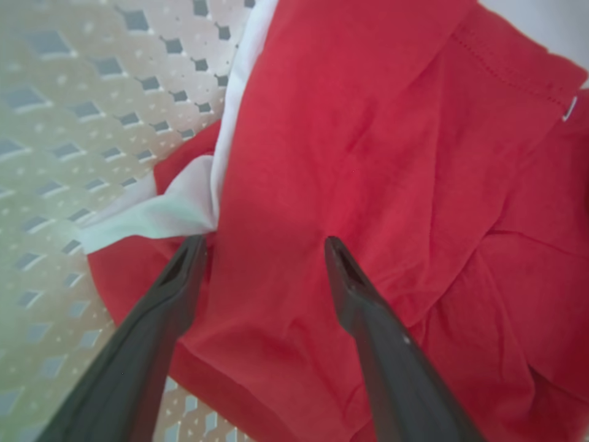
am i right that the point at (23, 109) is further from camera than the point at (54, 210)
nope
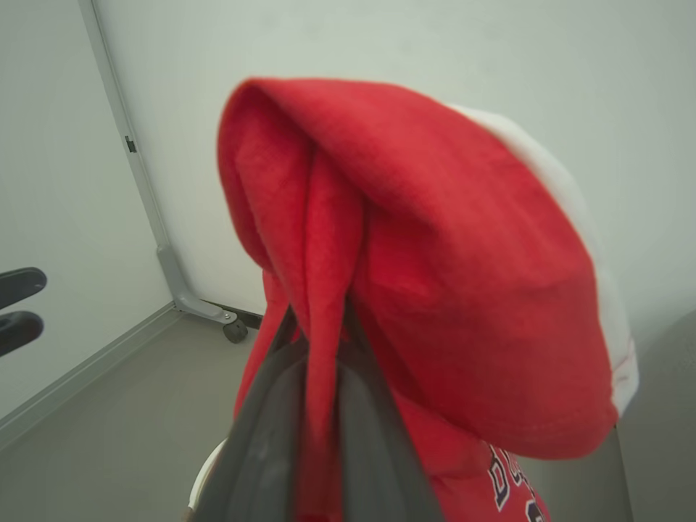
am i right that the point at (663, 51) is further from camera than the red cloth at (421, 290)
yep
